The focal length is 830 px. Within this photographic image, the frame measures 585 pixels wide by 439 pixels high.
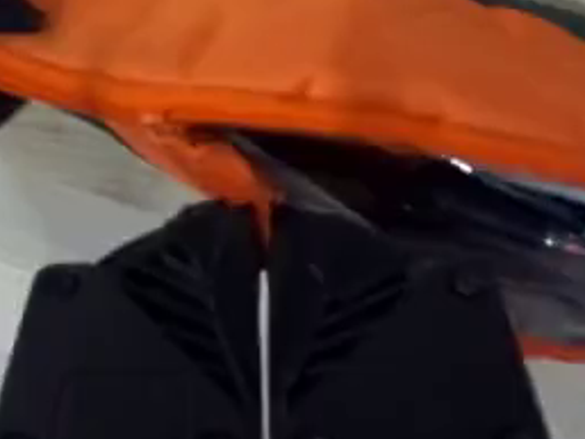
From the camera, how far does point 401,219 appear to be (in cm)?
24.7

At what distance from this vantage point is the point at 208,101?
0.212 meters

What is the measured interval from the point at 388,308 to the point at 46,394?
0.181 feet

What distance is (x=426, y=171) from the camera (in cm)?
25.0

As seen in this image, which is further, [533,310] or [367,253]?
[533,310]

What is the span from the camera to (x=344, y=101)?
0.688 ft

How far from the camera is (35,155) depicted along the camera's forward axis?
0.327 meters

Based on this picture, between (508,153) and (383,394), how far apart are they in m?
0.107

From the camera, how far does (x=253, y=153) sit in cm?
21.5

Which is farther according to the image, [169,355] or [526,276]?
[526,276]

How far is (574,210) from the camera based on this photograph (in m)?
0.252

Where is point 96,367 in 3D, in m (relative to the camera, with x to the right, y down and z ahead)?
(-0.029, 0.022, 0.125)

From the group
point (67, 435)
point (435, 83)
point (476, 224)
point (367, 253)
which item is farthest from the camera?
point (476, 224)

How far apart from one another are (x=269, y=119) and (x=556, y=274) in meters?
0.105

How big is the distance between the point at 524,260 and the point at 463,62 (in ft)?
0.222

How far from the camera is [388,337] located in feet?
0.434

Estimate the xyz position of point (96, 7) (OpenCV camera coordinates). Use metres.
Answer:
(-0.055, -0.060, 0.230)

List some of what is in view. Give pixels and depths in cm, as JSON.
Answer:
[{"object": "orange bag", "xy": [365, 46], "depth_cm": 21.9}]
